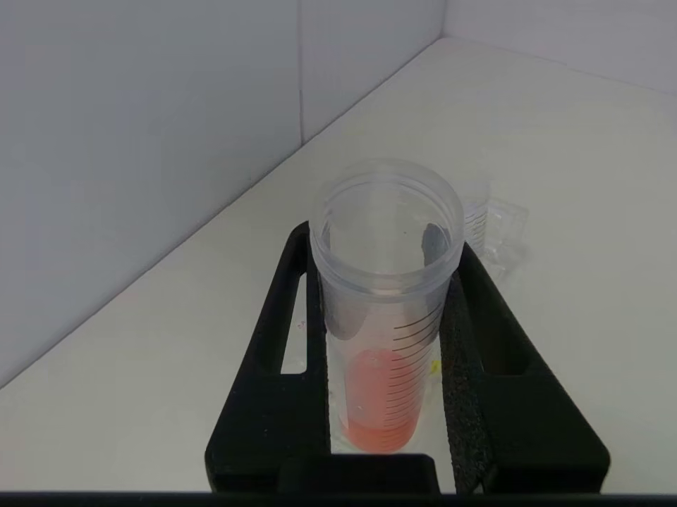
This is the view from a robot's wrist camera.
In this picture, how far from the camera is the surface at (586, 301)? Answer in a sentence.
Answer:
From where the picture was taken, the surface at (586, 301) is about 15.2 inches away.
In this picture, how far from the camera is the surface at (413, 115)? Answer in a sentence.
Answer:
From where the picture was taken, the surface at (413, 115) is about 23.2 inches away.
In this picture, how far from the camera is the surface at (41, 50)? Answer in a sentence.
Answer:
From where the picture was taken, the surface at (41, 50) is about 10.0 inches away.
In this picture, how far from the camera is the surface at (212, 46)? Answer in a sentence.
Answer:
From where the picture was taken, the surface at (212, 46) is about 14.2 inches away.
In this picture, how far from the camera is the surface at (370, 363)? Answer in a sentence.
Answer:
From where the picture was taken, the surface at (370, 363) is about 4.6 inches away.
In this picture, how far from the camera is the surface at (308, 142)? Answer in a sentence.
Answer:
From where the picture was taken, the surface at (308, 142) is about 21.3 inches away.
How far into the scene is the surface at (249, 53), counting from the camera? Answer in a sentence.
Answer:
The camera sees the surface at (249, 53) at a depth of 15.8 inches.
